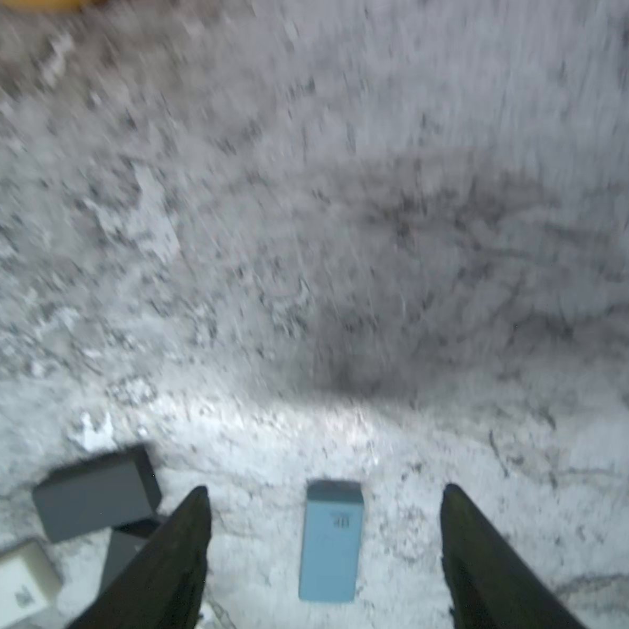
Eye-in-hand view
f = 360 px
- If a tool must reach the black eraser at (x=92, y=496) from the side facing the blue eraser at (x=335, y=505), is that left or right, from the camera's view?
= right
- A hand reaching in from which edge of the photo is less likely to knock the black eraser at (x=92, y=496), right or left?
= right
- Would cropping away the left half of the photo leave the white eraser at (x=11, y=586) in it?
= no
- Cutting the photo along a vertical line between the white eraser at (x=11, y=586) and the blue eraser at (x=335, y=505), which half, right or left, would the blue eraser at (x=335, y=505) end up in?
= right
